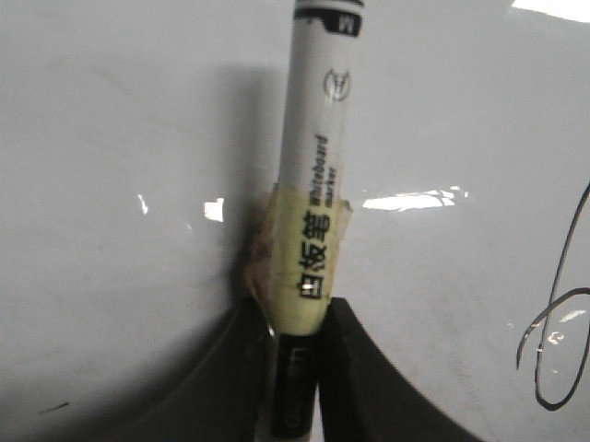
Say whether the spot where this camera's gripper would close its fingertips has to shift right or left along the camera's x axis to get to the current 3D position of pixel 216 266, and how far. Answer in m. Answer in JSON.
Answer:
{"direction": "left", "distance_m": 0.022}

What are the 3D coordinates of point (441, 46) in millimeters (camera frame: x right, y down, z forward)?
(48, -51, 150)

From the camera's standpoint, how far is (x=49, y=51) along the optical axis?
0.352 ft

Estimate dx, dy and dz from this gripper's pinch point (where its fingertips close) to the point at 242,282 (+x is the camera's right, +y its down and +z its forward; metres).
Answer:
(-0.015, -0.010, 0.013)

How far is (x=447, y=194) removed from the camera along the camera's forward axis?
0.512 ft

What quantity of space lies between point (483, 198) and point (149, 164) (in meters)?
0.114

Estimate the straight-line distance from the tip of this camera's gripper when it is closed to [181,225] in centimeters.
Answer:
4.1

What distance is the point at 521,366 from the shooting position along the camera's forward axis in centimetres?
17.4

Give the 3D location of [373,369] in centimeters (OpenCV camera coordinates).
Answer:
(1.4, 3.0, 8.2)

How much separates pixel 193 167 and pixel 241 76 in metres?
0.028

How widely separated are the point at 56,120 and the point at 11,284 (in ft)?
0.132

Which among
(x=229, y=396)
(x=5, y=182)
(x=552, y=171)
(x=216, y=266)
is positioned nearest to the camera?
(x=229, y=396)

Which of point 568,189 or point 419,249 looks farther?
point 568,189

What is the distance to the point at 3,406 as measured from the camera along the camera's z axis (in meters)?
0.110

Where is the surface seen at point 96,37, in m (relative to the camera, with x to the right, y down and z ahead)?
(-0.048, -0.040, 0.111)

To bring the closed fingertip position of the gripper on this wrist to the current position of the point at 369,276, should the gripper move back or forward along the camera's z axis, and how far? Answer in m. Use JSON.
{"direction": "forward", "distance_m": 0.030}

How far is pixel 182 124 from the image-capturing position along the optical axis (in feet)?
0.394

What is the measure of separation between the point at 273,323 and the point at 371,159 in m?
0.067

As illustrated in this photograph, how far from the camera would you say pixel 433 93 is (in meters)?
0.151

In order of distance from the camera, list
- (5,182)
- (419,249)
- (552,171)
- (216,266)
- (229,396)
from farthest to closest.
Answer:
(552,171)
(419,249)
(216,266)
(5,182)
(229,396)

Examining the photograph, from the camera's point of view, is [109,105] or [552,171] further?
[552,171]

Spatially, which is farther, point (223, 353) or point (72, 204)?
point (72, 204)

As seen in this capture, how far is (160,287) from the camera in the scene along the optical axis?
0.122 metres

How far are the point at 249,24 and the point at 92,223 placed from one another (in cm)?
6.7

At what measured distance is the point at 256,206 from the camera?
0.130m

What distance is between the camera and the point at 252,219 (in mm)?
130

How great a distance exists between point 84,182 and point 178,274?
0.110ft
